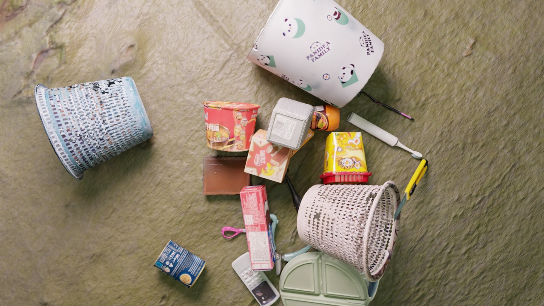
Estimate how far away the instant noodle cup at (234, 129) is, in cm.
94.2
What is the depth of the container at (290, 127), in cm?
88.5
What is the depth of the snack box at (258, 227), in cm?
96.8
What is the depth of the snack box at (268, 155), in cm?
93.5
